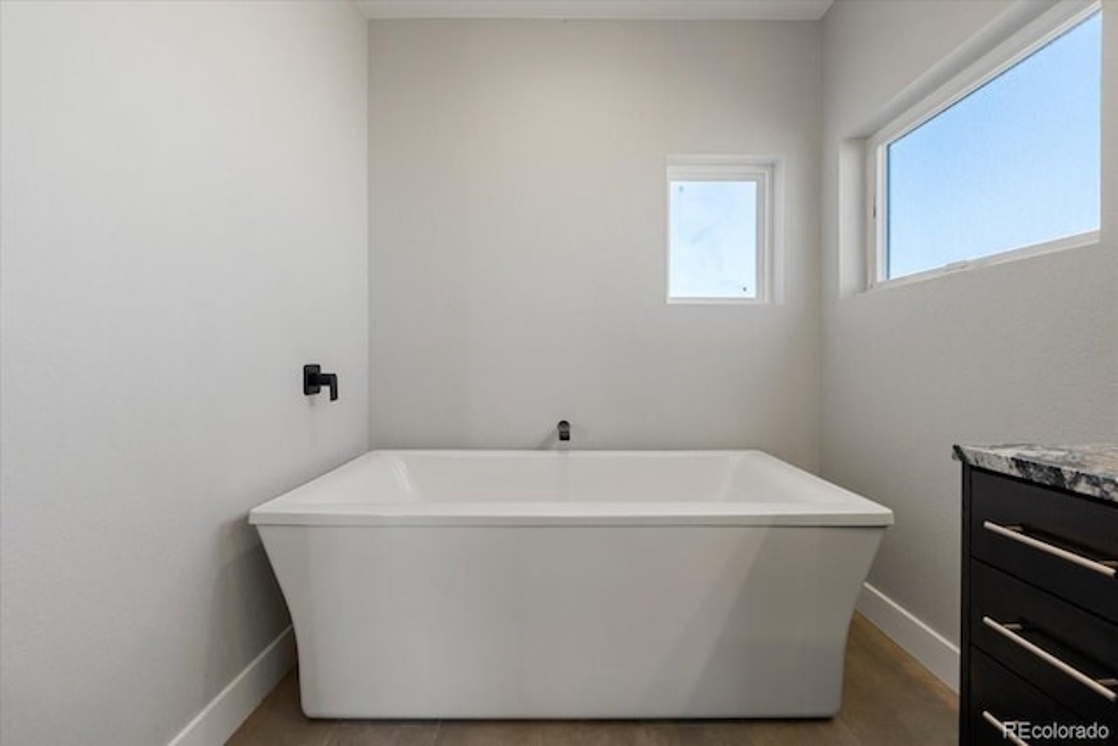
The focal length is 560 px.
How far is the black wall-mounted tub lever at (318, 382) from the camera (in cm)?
213.3
